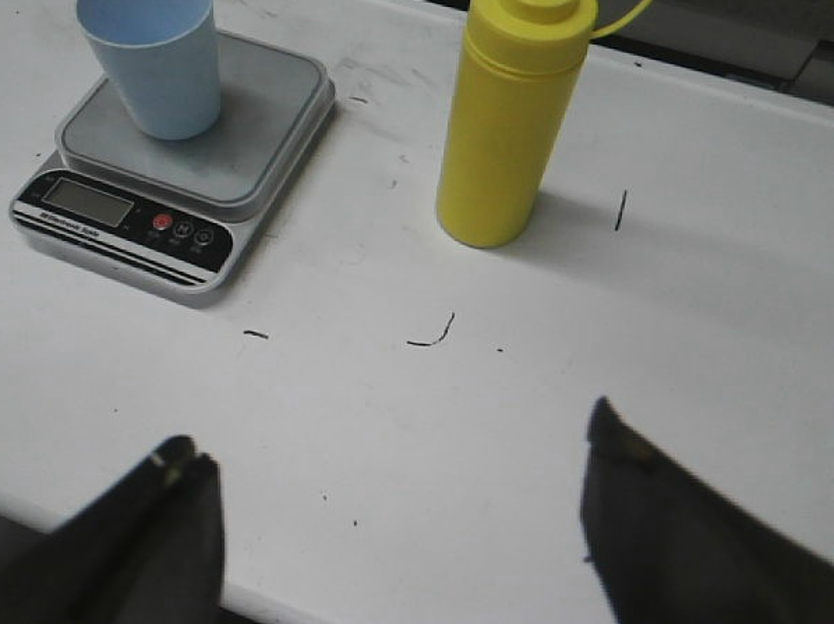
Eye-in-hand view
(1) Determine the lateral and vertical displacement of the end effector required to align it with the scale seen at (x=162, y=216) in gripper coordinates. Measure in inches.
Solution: Left: 5.6 inches; down: 1.4 inches.
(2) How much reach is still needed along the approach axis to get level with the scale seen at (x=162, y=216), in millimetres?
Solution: Approx. 320 millimetres.
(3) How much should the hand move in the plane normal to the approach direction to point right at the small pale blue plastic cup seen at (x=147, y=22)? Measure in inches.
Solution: Left: 5.8 inches; up: 3.0 inches.
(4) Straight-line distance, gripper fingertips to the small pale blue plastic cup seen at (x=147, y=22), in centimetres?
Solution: Approx. 38.5 centimetres.
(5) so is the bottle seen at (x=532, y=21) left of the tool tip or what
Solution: No.
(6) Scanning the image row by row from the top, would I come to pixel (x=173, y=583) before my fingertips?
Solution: No.
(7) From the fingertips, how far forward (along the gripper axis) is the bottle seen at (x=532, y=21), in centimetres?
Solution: Approx. 24.4 centimetres.
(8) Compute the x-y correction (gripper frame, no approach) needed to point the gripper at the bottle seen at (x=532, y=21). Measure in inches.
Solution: Right: 2.5 inches; up: 3.0 inches.
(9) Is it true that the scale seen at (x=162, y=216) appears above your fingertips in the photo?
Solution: Yes.
